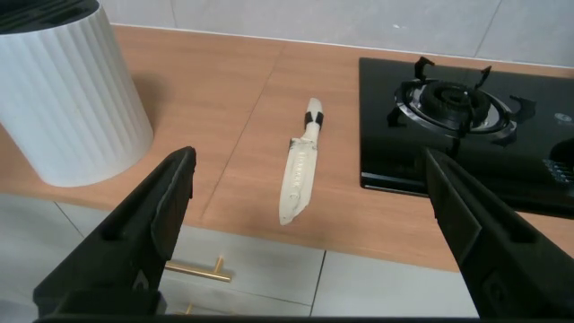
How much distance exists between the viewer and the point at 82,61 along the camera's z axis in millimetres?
313

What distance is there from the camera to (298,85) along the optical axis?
1.919 ft

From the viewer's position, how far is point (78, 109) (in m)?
0.325

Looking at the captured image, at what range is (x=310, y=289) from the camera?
48.0cm

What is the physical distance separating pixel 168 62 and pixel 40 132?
0.385 meters

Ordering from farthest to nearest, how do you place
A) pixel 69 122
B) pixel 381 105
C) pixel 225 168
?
pixel 381 105 → pixel 225 168 → pixel 69 122

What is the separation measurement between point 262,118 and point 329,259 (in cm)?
25.0

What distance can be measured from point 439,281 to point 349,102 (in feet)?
1.063

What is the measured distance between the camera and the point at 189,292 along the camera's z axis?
57.7cm

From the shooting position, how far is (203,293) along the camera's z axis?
57.1 cm

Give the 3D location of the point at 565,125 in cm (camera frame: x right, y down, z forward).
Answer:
(50.1, -6.3, 52.1)

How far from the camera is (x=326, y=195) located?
38.6cm

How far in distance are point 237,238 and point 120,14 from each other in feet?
2.506

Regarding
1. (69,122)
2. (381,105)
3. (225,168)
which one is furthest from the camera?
(381,105)

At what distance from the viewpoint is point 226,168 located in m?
0.412

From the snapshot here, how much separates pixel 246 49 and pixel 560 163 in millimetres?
636

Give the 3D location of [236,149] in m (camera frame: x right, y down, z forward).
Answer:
(-0.075, -0.016, 0.441)

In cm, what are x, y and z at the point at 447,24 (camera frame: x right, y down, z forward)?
(37.9, -31.8, 68.1)

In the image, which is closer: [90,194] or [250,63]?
[90,194]

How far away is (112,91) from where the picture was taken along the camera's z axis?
35.7cm

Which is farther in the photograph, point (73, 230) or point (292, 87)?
point (292, 87)

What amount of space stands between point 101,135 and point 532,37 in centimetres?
89.9

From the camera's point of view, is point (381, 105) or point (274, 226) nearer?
point (274, 226)
